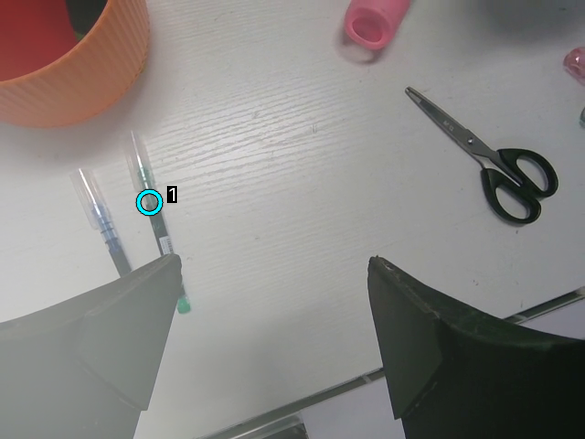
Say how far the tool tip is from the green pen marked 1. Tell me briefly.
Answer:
The separation between the fingertips and the green pen marked 1 measures 15.7 centimetres.
